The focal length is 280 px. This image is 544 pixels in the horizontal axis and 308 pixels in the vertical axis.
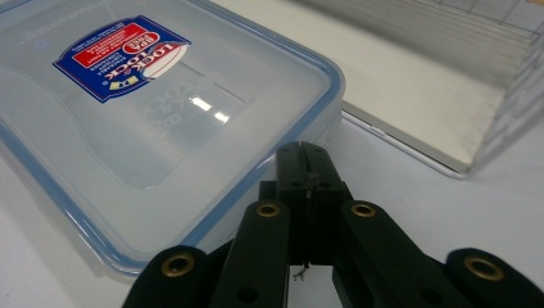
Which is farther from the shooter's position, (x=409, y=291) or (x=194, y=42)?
(x=194, y=42)

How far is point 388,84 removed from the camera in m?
0.199

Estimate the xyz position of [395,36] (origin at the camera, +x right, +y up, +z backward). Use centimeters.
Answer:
(10.2, 9.7, -22.9)

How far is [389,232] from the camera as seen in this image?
0.211 ft

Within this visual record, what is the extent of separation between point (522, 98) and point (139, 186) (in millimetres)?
259

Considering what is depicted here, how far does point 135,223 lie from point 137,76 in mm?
111

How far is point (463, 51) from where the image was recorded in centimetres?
21.7

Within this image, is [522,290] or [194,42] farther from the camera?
[194,42]

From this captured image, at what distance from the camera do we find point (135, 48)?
0.699 ft

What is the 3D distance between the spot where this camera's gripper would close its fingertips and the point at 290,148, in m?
0.010

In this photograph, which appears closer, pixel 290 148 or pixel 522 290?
pixel 522 290

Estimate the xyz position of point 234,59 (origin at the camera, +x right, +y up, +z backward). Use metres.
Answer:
(-0.029, 0.073, -0.215)

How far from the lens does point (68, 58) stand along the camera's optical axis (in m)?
0.204

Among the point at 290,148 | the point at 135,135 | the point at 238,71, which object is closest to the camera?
the point at 290,148

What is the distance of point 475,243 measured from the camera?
0.494 feet

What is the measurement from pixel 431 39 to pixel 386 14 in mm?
46

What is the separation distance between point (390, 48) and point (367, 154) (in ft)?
0.322

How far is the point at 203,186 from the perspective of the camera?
0.168 m

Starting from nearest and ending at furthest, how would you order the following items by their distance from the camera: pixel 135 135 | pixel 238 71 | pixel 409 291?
pixel 409 291 → pixel 135 135 → pixel 238 71

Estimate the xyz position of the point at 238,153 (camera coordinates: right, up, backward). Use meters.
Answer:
(-0.021, 0.000, -0.178)

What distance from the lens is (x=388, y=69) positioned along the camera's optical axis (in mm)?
208

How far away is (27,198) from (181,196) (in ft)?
0.310

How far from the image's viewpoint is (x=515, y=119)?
17.8cm

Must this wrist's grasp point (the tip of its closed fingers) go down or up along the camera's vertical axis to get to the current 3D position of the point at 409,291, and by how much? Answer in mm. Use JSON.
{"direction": "down", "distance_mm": 17}

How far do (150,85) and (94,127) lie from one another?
0.157 ft

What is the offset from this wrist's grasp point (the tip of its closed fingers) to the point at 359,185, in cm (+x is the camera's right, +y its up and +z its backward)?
(4.5, -1.3, -5.8)

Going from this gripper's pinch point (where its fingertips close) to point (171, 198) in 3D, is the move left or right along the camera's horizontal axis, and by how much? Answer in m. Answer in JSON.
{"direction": "left", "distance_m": 0.069}
